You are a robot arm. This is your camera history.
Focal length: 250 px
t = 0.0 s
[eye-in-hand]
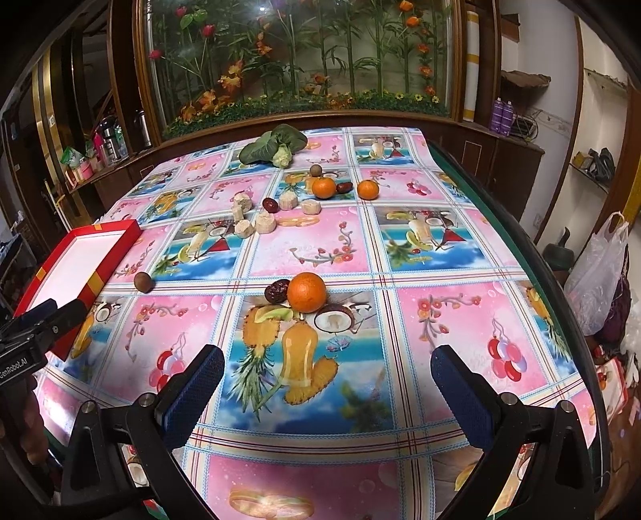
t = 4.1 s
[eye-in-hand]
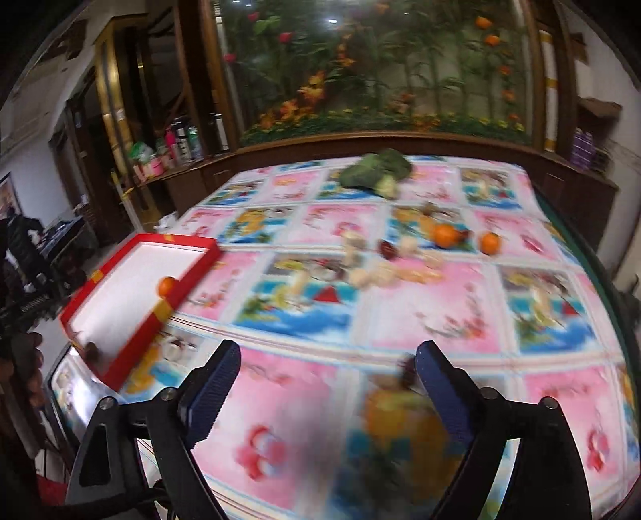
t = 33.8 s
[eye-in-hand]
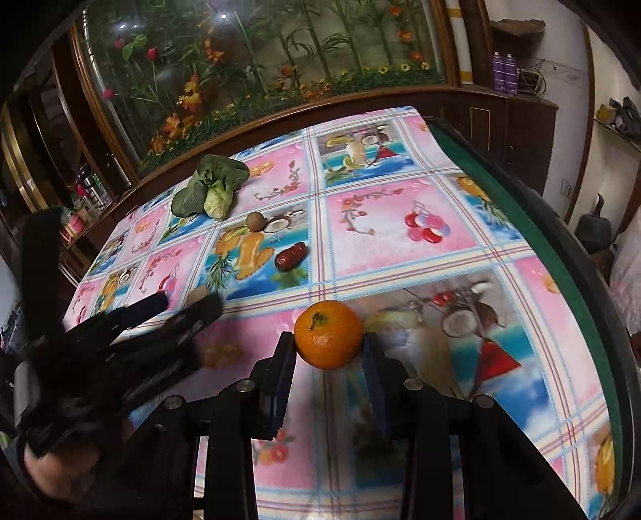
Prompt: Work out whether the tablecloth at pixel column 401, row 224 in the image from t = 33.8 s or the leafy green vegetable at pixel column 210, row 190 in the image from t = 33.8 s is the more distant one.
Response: The leafy green vegetable

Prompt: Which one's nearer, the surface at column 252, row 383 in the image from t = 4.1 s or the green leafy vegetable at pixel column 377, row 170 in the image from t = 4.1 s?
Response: The surface at column 252, row 383 in the image from t = 4.1 s

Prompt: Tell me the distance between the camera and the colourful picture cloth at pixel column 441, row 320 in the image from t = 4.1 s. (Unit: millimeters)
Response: Around 214 mm

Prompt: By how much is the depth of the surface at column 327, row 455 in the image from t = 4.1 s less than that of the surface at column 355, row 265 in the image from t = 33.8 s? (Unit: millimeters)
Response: 57 mm

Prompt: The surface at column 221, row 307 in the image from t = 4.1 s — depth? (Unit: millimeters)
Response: Around 272 mm

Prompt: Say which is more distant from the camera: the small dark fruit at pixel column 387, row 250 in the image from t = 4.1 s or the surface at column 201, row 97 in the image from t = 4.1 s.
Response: The surface at column 201, row 97 in the image from t = 4.1 s

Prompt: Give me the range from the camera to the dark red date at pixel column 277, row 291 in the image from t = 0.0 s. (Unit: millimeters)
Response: Around 214 mm

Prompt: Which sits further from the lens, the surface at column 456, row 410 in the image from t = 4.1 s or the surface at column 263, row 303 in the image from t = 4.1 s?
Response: The surface at column 263, row 303 in the image from t = 4.1 s

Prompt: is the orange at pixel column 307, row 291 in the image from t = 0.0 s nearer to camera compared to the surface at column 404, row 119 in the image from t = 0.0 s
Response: Yes

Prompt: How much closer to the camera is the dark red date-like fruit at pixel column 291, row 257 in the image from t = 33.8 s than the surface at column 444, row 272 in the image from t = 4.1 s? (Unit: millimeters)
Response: 53 mm

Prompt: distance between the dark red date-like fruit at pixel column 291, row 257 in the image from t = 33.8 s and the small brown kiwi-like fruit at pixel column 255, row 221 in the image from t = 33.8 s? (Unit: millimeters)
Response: Around 83 mm

